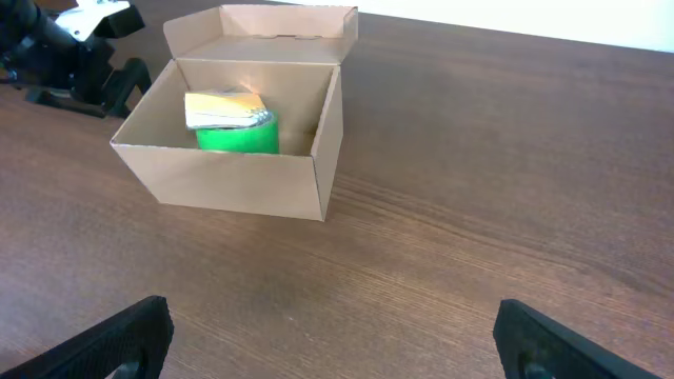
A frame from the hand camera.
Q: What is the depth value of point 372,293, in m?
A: around 0.31 m
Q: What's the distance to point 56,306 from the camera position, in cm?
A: around 32 cm
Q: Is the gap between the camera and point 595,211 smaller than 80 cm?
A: yes
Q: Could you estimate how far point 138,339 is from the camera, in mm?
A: around 80 mm
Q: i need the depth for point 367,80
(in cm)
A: around 51 cm
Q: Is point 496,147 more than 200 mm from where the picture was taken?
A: yes
